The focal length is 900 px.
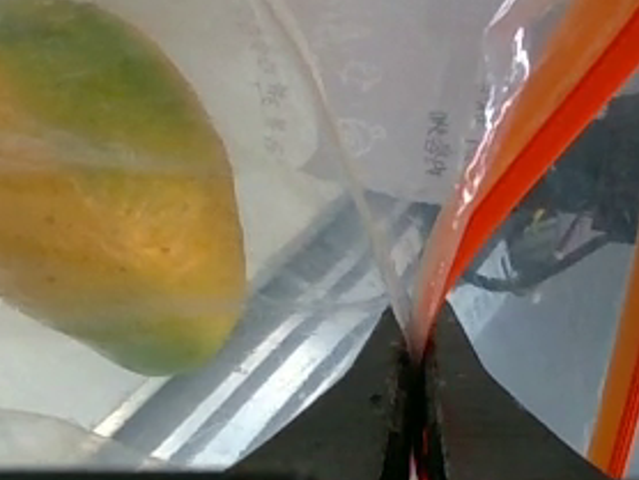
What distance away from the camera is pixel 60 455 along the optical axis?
35.8 cm

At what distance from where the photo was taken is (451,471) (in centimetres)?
7.9

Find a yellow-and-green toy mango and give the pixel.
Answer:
[86,180]

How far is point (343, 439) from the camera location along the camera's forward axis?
89 mm

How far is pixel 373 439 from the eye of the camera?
0.089 meters

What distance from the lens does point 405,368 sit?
0.371ft

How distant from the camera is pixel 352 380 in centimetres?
10.7
